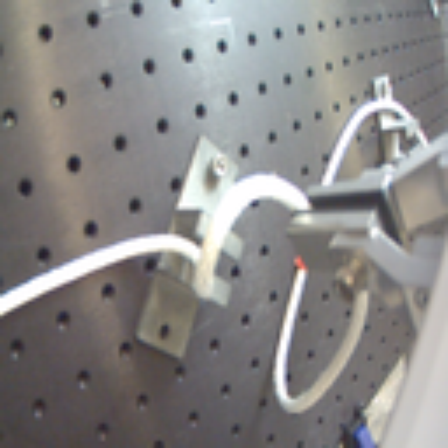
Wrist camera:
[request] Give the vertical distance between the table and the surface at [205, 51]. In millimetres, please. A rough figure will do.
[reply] 0 mm
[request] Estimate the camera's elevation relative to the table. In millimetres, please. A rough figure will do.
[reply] 172 mm
